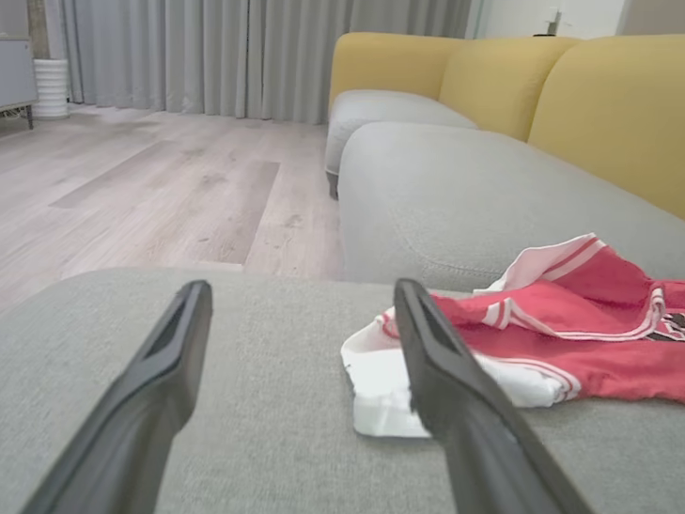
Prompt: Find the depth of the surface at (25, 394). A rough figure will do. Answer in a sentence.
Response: From where the picture was taken, the surface at (25, 394) is about 26 centimetres away.

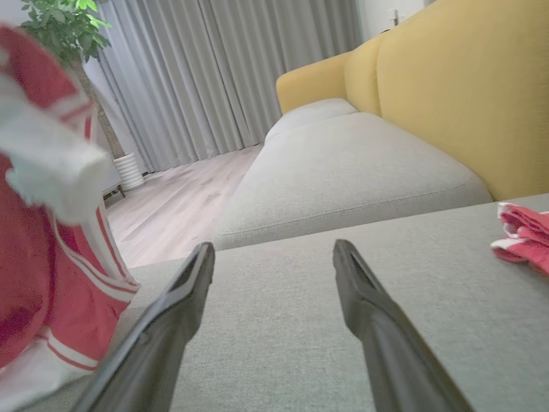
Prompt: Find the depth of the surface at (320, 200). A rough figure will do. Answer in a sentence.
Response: From where the picture was taken, the surface at (320, 200) is about 58 centimetres away.

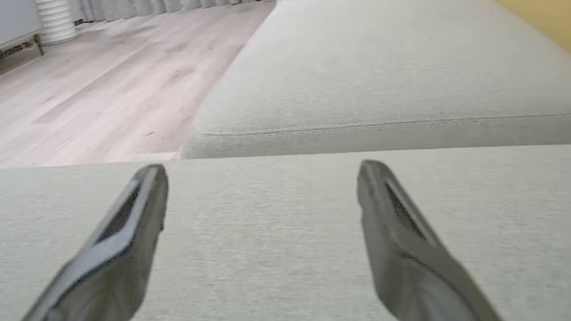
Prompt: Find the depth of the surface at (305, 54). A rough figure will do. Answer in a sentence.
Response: From where the picture was taken, the surface at (305, 54) is about 75 centimetres away.

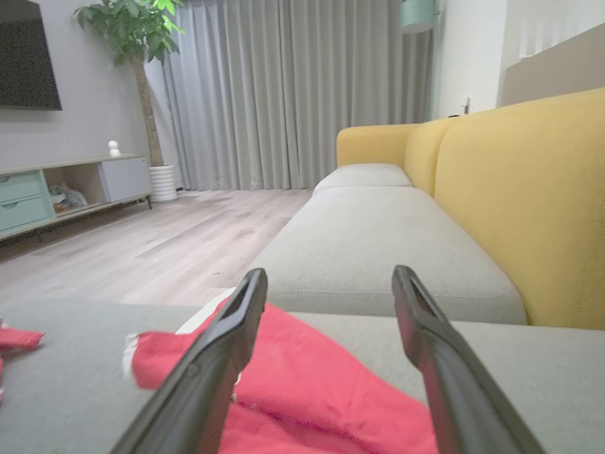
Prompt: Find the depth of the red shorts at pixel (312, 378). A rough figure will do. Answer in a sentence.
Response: From where the picture was taken, the red shorts at pixel (312, 378) is about 24 centimetres away.

